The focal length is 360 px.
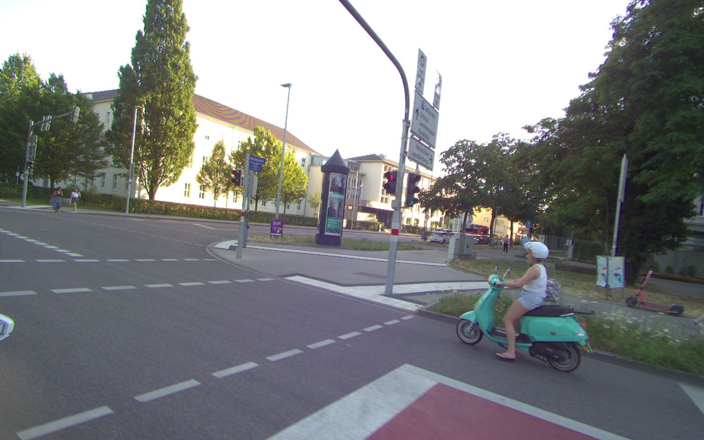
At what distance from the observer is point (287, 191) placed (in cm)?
4642

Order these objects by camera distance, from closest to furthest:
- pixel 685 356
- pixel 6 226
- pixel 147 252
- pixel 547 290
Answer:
pixel 547 290
pixel 685 356
pixel 147 252
pixel 6 226

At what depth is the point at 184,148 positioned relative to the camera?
3545cm

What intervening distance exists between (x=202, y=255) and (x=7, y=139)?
3119cm

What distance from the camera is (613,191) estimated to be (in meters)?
18.5

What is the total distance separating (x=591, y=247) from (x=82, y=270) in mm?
35401

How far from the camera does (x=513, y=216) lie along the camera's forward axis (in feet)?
153

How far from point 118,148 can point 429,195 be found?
3040cm

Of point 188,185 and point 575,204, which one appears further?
point 188,185

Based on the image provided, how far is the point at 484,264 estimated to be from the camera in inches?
725

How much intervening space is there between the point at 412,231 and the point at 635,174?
5631 cm

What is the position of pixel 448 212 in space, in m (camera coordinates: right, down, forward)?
(8.95, -1.54, 34.18)

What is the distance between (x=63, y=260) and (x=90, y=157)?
109 ft

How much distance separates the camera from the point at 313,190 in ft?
237

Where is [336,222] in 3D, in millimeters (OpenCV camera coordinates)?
(-979, -426, 20630)

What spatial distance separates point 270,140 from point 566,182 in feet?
121

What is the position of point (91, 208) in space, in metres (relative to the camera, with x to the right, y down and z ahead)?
(-22.16, -1.79, 30.60)

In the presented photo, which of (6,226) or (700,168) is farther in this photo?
(6,226)

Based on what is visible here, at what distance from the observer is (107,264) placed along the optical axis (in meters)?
8.45

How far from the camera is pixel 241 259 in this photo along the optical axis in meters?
12.4

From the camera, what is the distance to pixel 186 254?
1208cm

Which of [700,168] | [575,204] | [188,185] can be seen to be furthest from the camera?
[188,185]

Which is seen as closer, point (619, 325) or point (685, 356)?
point (685, 356)
